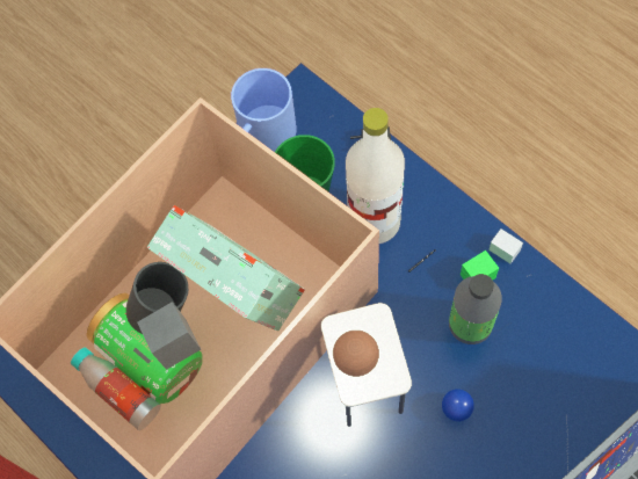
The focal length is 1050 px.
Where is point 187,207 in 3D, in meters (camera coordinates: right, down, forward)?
(-0.193, -0.048, 1.528)

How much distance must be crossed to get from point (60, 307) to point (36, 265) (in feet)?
0.435

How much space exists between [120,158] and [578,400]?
4.388 feet

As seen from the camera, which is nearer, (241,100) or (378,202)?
(378,202)

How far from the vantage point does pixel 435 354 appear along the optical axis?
1.443 m

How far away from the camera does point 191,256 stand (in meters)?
1.304

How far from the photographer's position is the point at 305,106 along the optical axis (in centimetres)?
160.4

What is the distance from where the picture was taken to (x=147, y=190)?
4.573ft

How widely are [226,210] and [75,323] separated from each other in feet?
0.888

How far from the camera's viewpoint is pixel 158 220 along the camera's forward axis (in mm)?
1478

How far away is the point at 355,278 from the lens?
4.376 feet

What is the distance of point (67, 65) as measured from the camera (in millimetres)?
2502

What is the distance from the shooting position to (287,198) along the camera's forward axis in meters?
1.421

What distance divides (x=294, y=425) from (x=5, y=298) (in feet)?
1.371

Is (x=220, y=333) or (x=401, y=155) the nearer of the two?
(x=401, y=155)

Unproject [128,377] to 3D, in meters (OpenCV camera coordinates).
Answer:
(-0.252, 0.183, 1.381)

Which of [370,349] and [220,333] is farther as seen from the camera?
[220,333]
